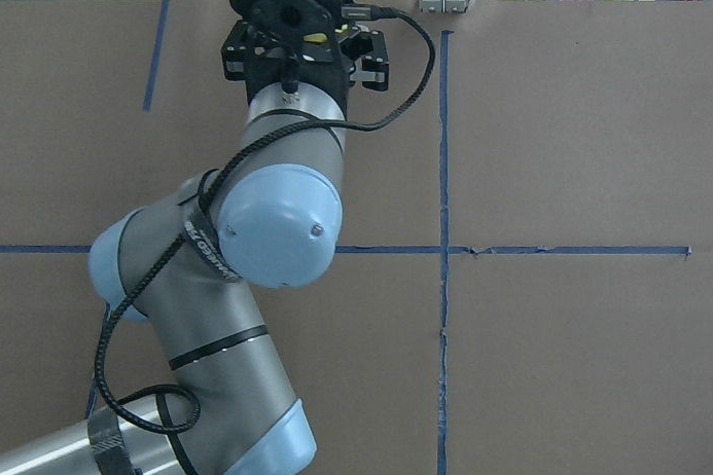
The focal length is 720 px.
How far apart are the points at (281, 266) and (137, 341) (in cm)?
45.9
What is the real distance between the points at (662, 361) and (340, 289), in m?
0.396
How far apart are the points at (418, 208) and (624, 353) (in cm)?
31.6
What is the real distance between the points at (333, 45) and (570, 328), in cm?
41.7
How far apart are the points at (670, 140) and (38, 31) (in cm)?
89.7
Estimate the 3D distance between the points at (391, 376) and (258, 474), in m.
0.337
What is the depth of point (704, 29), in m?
1.025
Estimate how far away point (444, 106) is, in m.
0.974
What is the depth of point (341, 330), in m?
0.857
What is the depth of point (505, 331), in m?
0.860
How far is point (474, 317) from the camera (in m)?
0.865
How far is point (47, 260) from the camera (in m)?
0.889
